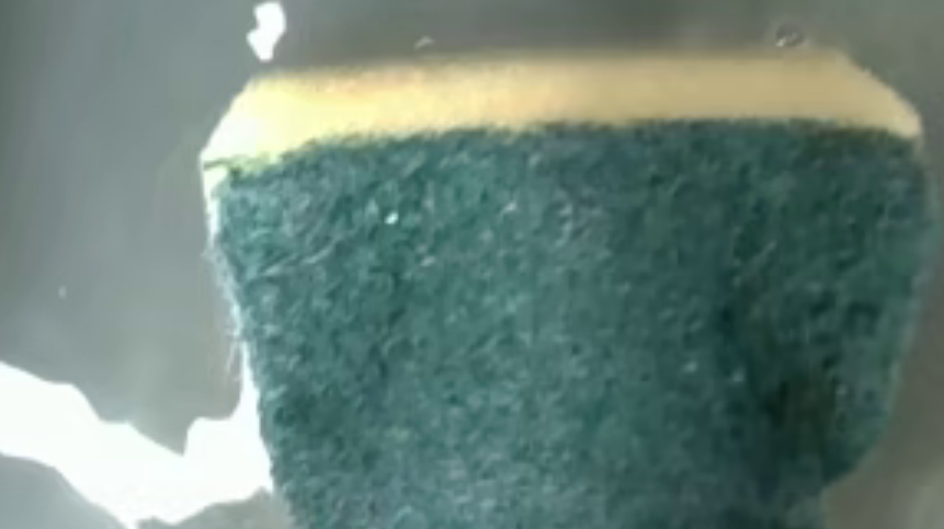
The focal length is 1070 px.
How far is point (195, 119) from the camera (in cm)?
10.4
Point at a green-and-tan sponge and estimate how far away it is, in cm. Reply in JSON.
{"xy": [573, 254], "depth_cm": 7.8}
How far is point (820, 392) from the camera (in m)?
0.083
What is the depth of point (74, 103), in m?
0.104
